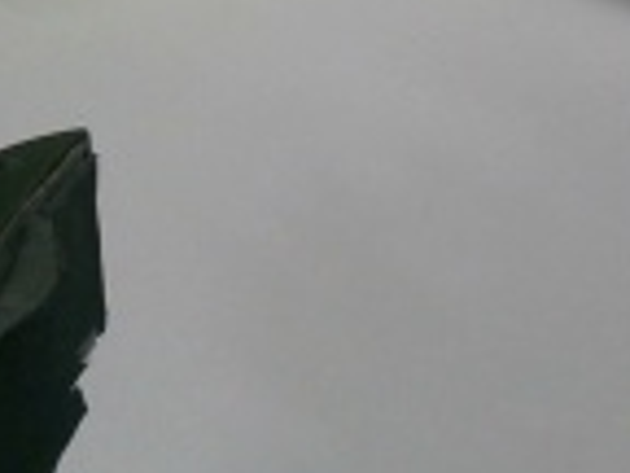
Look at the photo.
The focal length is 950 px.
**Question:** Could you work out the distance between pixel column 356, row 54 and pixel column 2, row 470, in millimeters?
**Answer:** Straight line: 208 millimeters.

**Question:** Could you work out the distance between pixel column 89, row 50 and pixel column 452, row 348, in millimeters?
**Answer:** Straight line: 147 millimeters.

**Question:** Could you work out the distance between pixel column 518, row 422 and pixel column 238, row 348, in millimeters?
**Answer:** Straight line: 66 millimeters.

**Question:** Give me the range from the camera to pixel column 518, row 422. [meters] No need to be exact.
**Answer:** Close to 0.20 meters.

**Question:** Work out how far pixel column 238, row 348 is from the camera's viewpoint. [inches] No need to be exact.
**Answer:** It's roughly 9 inches from the lens.

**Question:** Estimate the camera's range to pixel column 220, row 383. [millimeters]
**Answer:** Approximately 222 millimeters.

